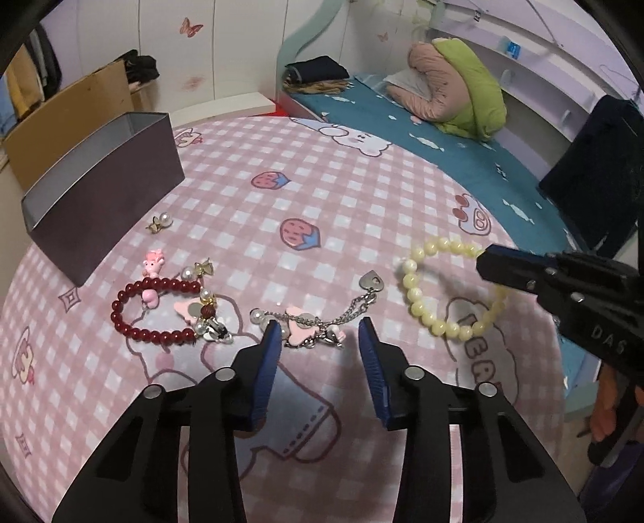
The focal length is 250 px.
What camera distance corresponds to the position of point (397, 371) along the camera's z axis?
7.9 cm

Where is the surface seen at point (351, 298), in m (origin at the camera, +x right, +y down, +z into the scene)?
(0.020, 0.019, 0.151)

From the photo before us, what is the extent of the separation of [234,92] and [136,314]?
59.70 inches

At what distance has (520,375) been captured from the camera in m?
0.126

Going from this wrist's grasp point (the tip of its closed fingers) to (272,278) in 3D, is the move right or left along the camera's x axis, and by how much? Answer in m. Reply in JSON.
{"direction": "left", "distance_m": 0.028}

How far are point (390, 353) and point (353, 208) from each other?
0.441ft

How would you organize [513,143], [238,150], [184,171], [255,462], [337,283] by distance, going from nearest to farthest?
[255,462]
[337,283]
[184,171]
[238,150]
[513,143]

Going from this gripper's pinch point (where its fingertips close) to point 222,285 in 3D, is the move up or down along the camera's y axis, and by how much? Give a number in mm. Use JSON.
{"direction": "up", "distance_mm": 24}

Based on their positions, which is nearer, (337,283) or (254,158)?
(337,283)

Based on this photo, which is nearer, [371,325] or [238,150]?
[371,325]

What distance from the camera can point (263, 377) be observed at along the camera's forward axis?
8.2 cm

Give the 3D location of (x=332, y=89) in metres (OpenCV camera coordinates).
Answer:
(0.079, -0.979, 1.104)

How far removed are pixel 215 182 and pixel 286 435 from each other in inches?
7.92

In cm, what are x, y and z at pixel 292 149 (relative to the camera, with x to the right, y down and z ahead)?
(-2.7, -12.4, 23.9)

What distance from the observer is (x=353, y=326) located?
5.58 inches

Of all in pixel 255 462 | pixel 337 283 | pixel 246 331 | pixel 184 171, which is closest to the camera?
pixel 255 462

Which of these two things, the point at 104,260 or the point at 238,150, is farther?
the point at 238,150

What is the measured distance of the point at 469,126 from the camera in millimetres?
1011

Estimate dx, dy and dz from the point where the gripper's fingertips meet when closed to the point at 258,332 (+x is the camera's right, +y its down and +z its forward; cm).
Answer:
(-3.3, 0.1, 0.3)

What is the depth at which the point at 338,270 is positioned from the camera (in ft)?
0.532

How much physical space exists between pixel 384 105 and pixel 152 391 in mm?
1492

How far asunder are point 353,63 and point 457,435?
1891 millimetres

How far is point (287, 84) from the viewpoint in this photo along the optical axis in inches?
43.60

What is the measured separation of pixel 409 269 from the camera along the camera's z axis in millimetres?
160

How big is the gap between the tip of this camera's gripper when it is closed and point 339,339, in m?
0.015

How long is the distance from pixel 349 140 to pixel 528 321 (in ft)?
0.873

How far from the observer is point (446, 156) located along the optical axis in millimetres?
885
